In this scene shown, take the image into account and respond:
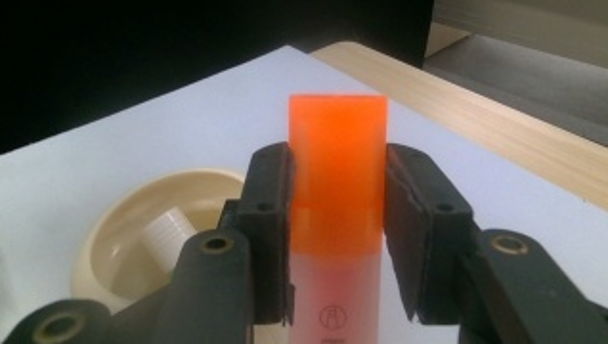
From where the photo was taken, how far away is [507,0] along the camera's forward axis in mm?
1368

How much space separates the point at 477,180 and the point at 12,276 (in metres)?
0.357

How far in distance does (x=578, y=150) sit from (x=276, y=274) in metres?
0.398

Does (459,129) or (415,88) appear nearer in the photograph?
(459,129)

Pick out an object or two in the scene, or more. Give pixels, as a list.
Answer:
- highlighter (335,239)

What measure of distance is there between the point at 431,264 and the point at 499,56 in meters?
2.086

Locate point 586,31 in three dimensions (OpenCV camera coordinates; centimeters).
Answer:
(85.2, -42.6, 123.7)

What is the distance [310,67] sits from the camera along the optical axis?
505mm

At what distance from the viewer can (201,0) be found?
30.84 inches

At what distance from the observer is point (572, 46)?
4.215 ft

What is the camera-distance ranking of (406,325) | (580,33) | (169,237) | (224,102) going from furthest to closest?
(580,33), (224,102), (406,325), (169,237)

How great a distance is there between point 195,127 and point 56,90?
1.403 feet

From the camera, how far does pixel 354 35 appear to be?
107.9 centimetres

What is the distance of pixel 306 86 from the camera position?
469 mm

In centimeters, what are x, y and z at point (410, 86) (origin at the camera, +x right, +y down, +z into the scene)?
(12.5, -10.1, 48.9)

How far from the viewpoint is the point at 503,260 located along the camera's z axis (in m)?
0.062

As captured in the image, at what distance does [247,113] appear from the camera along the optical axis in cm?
44.0

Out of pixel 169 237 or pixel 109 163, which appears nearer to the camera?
pixel 169 237
